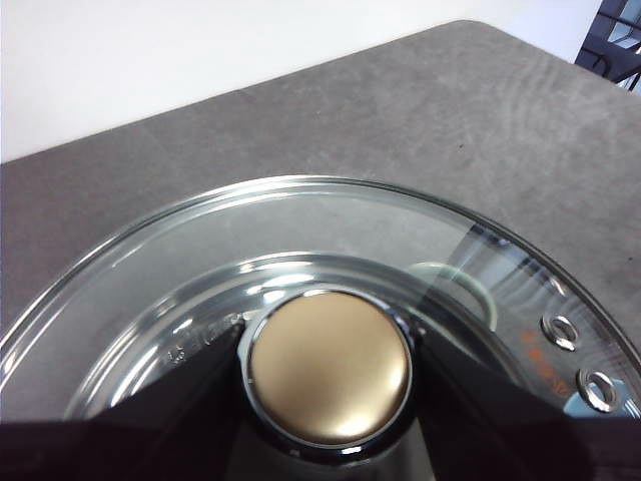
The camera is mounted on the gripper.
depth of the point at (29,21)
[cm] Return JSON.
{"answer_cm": 47.7}
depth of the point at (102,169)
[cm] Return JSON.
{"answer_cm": 55.6}
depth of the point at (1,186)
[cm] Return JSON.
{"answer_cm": 52.7}
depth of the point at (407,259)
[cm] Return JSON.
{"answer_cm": 19.8}
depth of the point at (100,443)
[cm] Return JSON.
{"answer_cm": 6.4}
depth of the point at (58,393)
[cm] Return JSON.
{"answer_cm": 15.3}
